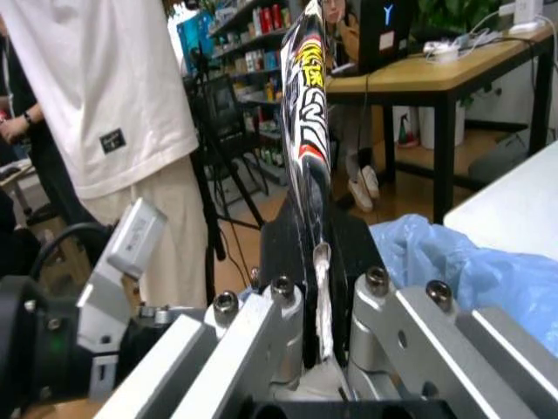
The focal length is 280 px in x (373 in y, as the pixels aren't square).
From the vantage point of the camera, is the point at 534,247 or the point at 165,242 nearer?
the point at 534,247

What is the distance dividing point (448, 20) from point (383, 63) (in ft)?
3.337

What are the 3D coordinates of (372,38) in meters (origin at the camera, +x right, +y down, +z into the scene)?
(0.467, -0.626, 1.375)

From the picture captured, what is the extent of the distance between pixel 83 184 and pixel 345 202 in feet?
5.559

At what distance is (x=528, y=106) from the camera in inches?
84.92

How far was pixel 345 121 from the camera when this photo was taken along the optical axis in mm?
1835

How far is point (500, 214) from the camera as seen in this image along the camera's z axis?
11.56 inches

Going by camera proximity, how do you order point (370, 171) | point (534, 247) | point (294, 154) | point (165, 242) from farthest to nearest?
point (370, 171) → point (165, 242) → point (534, 247) → point (294, 154)

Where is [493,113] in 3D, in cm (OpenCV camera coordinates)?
(183.7, -61.4, 237.9)

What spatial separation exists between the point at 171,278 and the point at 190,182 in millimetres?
196

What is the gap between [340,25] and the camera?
1814 millimetres

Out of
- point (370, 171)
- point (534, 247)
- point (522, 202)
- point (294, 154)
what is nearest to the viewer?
point (294, 154)

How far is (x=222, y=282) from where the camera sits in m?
1.775

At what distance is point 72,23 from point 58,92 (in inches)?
4.47

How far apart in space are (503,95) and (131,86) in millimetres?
2772

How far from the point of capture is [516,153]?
1.721 metres

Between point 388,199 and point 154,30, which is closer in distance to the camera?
point 154,30

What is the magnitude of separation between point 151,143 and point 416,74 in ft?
3.273

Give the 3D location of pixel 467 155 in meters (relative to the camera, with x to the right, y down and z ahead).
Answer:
(1.519, -0.320, 2.231)

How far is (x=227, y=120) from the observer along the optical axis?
3059 mm

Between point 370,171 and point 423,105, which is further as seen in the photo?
point 370,171

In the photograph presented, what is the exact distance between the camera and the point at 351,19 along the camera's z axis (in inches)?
68.92

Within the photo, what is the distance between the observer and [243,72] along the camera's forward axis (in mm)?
3144
